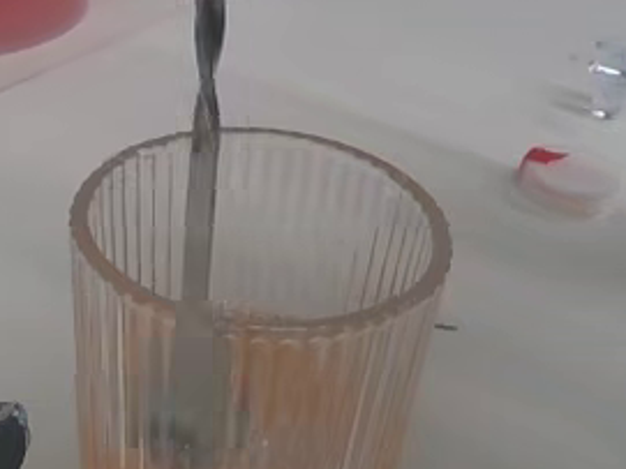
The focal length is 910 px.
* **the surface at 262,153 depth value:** 8 in.
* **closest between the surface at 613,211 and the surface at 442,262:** The surface at 442,262.
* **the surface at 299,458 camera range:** 6 in.
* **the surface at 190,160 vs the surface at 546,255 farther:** The surface at 546,255.
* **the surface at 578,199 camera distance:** 15 in.
